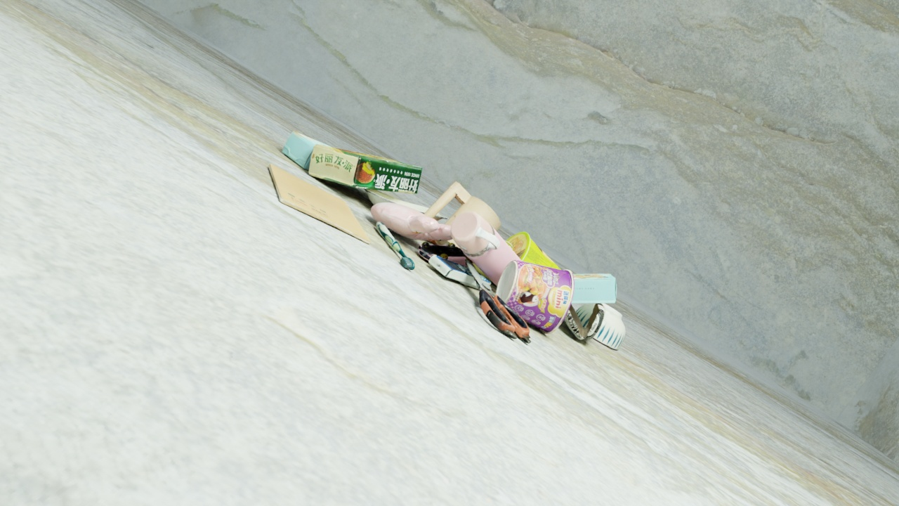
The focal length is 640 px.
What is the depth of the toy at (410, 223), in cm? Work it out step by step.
Edges: (371, 207), (450, 239)
Actual size ≈ 14.8 cm
Size in pixels = √((450 - 371)² + (239 - 207)²) = 85 px
Distance = focal length · actual size / size in pixels = 640 · 14.8 / 85 = 111.4 cm
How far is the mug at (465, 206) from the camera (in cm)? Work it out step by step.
Edges: (445, 191), (497, 230)
Actual size ≈ 12.2 cm
Size in pixels = √((497 - 445)² + (230 - 191)²) = 65 px
Distance = focal length · actual size / size in pixels = 640 · 12.2 / 65 = 120.1 cm
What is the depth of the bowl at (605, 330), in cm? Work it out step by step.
Edges: (576, 309), (624, 338)
Actual size ≈ 11.8 cm
Size in pixels = √((624 - 576)² + (338 - 309)²) = 56 px
Distance = focal length · actual size / size in pixels = 640 · 11.8 / 56 = 134.9 cm
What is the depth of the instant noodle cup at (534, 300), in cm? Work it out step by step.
Edges: (496, 293), (572, 293)
Actual size ≈ 12.5 cm
Size in pixels = 572 - 496 = 76 px
Distance = focal length · actual size / size in pixels = 640 · 12.5 / 76 = 105.3 cm
